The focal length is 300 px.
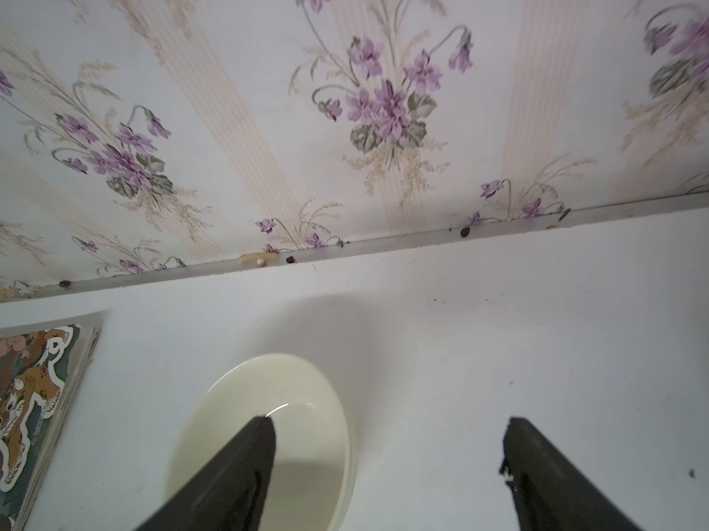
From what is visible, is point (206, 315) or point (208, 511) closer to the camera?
point (208, 511)

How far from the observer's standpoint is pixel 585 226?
0.248 m

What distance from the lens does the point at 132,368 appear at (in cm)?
30.9

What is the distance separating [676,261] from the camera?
213mm

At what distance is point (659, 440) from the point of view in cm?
17.0

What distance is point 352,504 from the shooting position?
20.4 cm

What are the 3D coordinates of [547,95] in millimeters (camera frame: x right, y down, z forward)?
(140, -115, 202)

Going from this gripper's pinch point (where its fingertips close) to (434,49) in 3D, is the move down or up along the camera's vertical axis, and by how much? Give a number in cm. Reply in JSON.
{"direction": "up", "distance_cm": 18.1}

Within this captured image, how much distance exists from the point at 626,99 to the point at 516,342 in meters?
0.186

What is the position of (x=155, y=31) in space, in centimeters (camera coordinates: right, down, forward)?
(-12.1, -13.4, 19.5)

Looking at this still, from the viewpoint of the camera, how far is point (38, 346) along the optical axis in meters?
0.336

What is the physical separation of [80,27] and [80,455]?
1.004ft

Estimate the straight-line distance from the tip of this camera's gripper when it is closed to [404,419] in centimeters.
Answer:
13.9

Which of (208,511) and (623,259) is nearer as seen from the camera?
(208,511)

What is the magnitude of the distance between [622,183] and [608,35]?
0.453 feet

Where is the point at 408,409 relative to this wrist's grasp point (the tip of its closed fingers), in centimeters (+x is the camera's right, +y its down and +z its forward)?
(3.1, 5.1, 12.6)

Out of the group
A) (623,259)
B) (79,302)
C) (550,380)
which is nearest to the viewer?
(550,380)

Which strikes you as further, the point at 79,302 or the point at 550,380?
the point at 79,302

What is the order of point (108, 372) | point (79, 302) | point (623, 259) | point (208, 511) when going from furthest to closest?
point (79, 302), point (108, 372), point (623, 259), point (208, 511)

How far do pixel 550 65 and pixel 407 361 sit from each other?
0.731ft

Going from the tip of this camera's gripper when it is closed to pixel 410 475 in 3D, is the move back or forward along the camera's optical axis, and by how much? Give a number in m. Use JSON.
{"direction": "forward", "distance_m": 0.107}

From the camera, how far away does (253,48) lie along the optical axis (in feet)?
0.648

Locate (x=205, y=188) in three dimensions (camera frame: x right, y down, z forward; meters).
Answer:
(-0.136, -0.067, 0.293)

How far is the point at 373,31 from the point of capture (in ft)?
0.603

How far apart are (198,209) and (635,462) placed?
1.300ft

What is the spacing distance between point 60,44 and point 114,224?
0.569ft

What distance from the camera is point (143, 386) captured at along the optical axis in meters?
0.296
